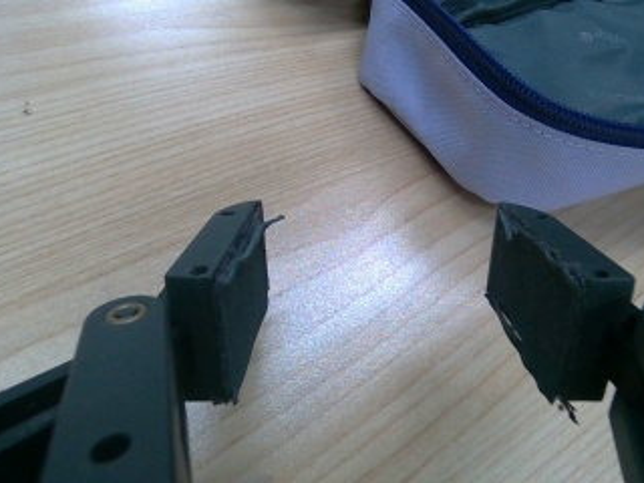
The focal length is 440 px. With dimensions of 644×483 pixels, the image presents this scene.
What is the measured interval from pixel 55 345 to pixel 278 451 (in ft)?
0.204

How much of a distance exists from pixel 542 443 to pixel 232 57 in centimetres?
17.0

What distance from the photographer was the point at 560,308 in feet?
0.244

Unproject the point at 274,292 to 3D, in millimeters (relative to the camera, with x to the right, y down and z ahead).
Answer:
(-13, 15, 127)

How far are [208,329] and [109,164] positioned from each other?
0.307ft

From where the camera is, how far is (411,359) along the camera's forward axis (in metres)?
0.122

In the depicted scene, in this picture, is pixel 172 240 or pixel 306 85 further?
pixel 306 85

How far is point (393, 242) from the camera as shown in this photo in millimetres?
140

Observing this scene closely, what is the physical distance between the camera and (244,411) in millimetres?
111

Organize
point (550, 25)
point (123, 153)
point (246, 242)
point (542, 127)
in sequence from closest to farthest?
point (246, 242) < point (542, 127) < point (123, 153) < point (550, 25)

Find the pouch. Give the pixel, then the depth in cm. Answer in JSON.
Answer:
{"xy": [488, 129], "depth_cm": 12.6}

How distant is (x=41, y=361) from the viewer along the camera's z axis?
11.2cm

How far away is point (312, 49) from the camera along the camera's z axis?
0.601 ft

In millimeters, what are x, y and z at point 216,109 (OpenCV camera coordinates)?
(-37, -47, 159)

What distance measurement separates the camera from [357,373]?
11.8 centimetres

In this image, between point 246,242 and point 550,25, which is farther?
point 550,25

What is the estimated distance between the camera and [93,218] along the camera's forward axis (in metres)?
0.132

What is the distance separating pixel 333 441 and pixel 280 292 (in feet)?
0.139
